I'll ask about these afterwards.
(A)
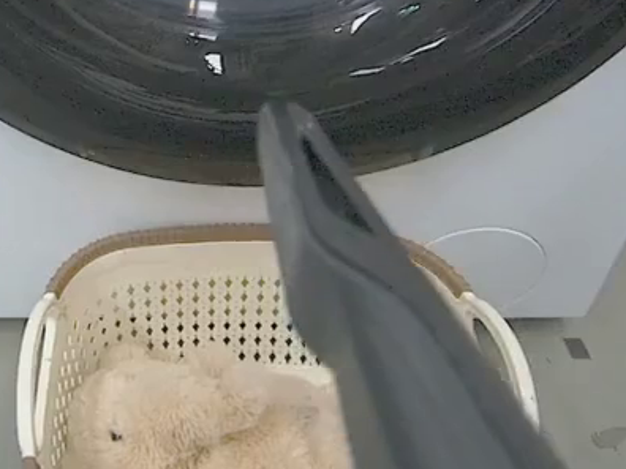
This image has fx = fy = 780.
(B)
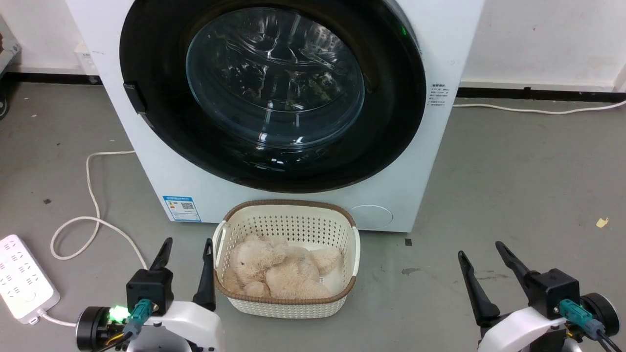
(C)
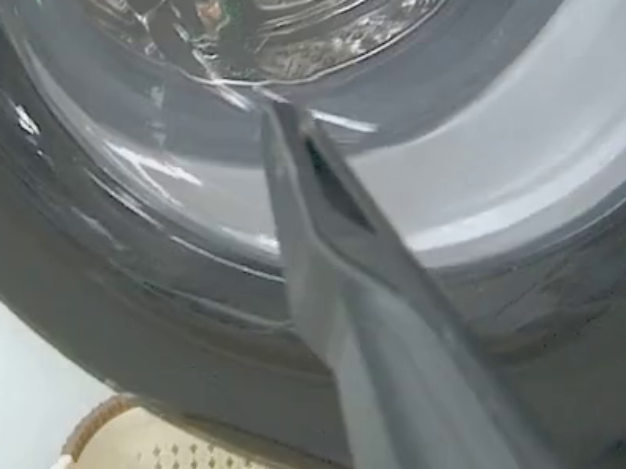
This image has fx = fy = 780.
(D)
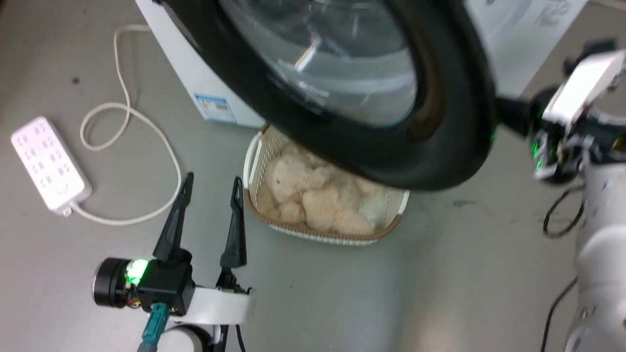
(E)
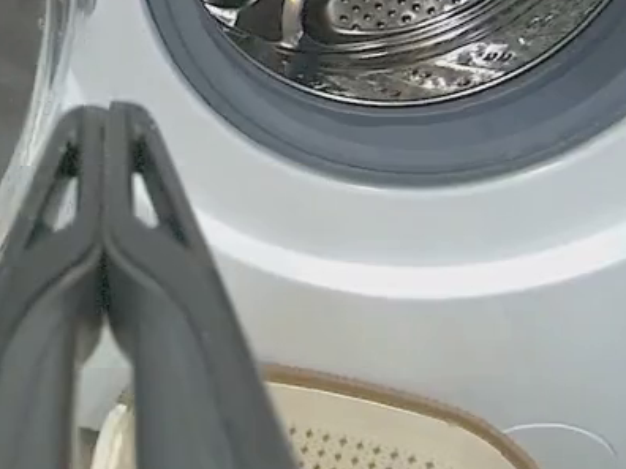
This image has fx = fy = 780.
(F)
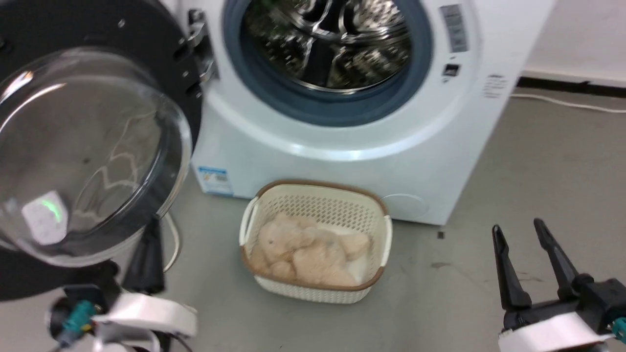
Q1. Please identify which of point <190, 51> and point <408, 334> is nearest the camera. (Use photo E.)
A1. point <190, 51>

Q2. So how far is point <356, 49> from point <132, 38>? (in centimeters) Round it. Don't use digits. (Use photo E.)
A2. forty-five centimetres

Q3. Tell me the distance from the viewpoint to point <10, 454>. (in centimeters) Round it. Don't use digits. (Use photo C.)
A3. sixty centimetres

